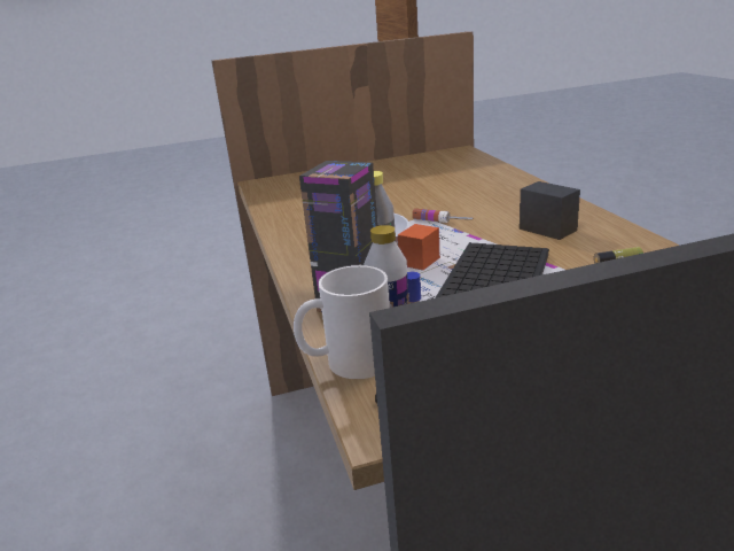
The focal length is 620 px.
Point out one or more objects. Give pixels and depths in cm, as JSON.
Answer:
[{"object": "battery", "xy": [431, 215], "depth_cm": 115.1}, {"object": "box", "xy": [338, 215], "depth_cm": 79.1}, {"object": "mug", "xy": [346, 318], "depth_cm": 68.6}, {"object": "block", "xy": [420, 246], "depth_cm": 95.5}]

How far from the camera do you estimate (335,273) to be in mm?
738

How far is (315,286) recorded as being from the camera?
0.86 metres

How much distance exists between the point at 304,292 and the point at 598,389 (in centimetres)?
60.5

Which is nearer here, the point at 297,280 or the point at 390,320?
the point at 390,320

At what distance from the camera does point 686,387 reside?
40.7cm

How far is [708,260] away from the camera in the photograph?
36.7cm

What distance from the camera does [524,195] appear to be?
1.06 metres

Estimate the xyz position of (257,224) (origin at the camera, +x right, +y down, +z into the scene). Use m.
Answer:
(-0.219, -0.102, 1.228)

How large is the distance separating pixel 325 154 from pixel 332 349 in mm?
923

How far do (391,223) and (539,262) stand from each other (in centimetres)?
23.5

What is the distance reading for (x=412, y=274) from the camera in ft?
2.87

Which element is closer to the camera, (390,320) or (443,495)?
(390,320)

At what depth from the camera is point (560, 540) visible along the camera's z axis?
0.43 metres

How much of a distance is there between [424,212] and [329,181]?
0.41m

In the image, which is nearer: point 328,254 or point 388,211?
point 328,254

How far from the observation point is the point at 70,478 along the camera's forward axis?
1.55m

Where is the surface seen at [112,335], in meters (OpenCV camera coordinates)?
(-0.907, 0.215, 2.196)
